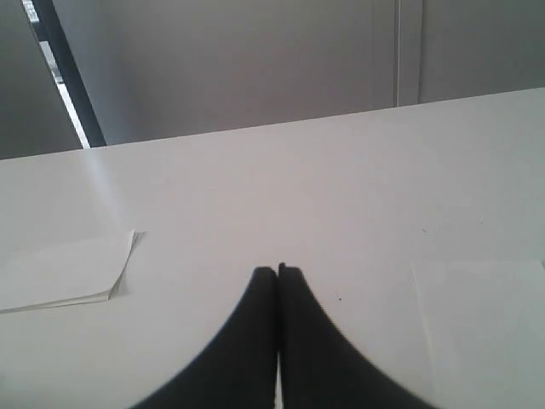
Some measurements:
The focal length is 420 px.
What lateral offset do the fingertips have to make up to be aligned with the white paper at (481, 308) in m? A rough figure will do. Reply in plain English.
I'd say 0.16 m right.
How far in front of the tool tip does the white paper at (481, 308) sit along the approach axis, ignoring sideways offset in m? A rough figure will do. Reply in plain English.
Looks like 0.17 m.
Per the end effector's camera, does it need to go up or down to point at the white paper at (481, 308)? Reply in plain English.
Down from the camera's view.
